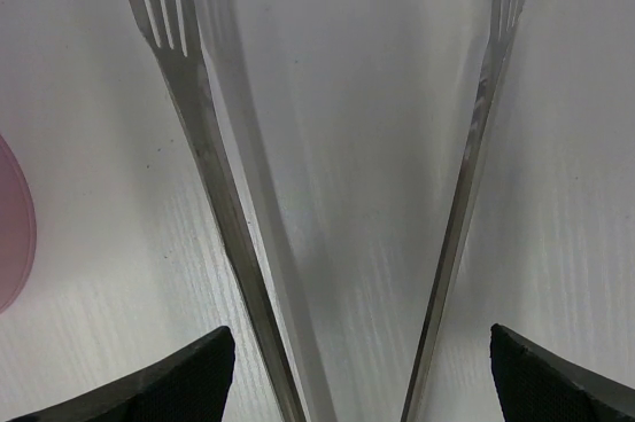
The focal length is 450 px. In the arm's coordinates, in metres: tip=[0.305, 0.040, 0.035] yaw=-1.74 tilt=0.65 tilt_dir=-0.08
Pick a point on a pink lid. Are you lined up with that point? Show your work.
Pink lid: pixel (16, 205)
Where the gripper would land if lowered straight down: (364, 314)
Gap right in the picture ≈ -0.129 m
Gap up in the picture ≈ 0.044 m
Picture right, in the arm's axes = (cos(yaw), sin(yaw)) = (cos(-1.74), sin(-1.74)) = (-0.168, -0.986)
Picture up, in the arm's axes = (-sin(yaw), cos(yaw)) = (0.986, -0.168)
Move = gap right · picture right + gap up · picture up = -0.129 · (-0.168, -0.986) + 0.044 · (0.986, -0.168) = (0.065, 0.120) m
Target = tip + move = (0.305, 0.040) + (0.065, 0.120) = (0.370, 0.160) m
Length of the move = √(0.065² + 0.120²) = 0.136 m
Lined up (within 0.02 m)? 0.136 ≥ 0.02, so no
